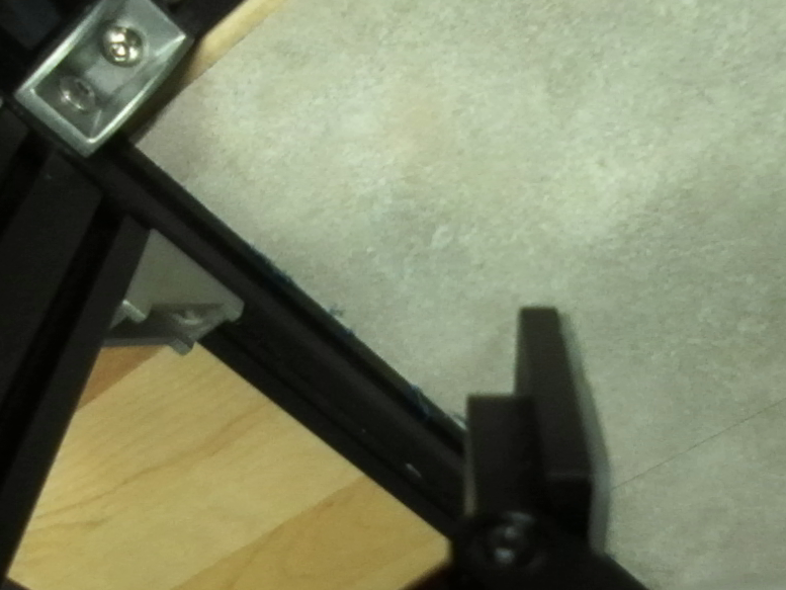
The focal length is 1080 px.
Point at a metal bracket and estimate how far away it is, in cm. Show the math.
Location: (118, 51)
Edge pixels: (50, 127), (161, 7)
Size in the image = sqrt((161 - 50)^2 + (127 - 7)^2) = 163 px
Physical size ≈ 3.4 cm
Distance from the camera = focal length * physical size / size in the image = 1080 * 3.4 / 163 = 22.5 cm
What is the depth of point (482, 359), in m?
0.29
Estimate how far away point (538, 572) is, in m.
0.10
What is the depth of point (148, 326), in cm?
23.2
